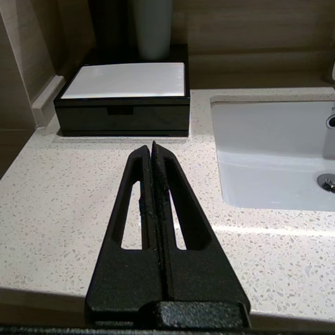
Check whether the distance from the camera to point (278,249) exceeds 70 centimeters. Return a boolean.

false

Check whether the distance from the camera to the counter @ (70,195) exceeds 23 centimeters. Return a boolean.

true

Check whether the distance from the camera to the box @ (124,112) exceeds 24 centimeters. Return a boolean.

true

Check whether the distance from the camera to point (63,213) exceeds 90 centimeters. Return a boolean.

false

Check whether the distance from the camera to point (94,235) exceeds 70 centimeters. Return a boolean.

false

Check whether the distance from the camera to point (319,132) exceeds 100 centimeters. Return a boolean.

false

